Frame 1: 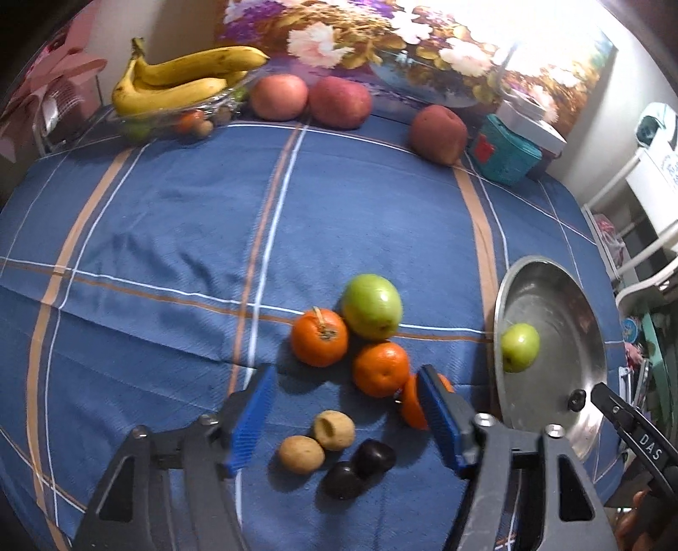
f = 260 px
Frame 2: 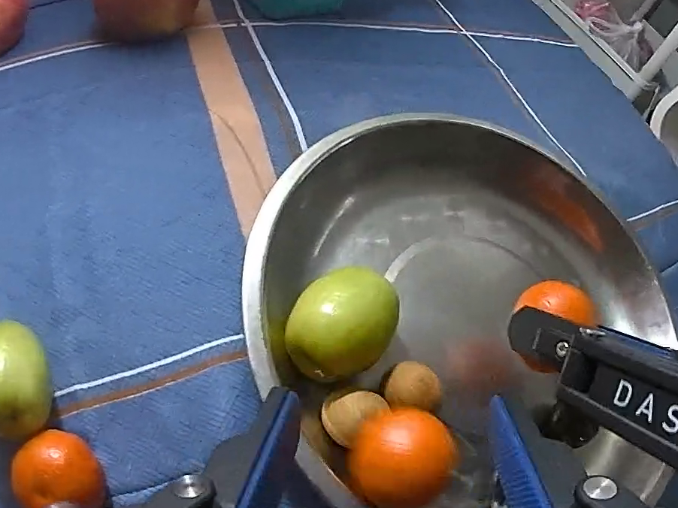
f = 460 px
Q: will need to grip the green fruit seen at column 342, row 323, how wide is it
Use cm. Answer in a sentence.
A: The real width of the green fruit seen at column 342, row 323 is roughly 4.9 cm.
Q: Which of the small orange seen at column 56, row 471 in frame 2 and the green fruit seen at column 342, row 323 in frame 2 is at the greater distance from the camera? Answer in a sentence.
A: Of the small orange seen at column 56, row 471 in frame 2 and the green fruit seen at column 342, row 323 in frame 2, the one farther from the camera is the green fruit.
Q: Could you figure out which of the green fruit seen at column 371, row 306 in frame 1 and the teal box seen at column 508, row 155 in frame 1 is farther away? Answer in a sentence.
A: Comparing how far the green fruit seen at column 371, row 306 in frame 1 and the teal box seen at column 508, row 155 in frame 1 are from the camera, the farther is the teal box.
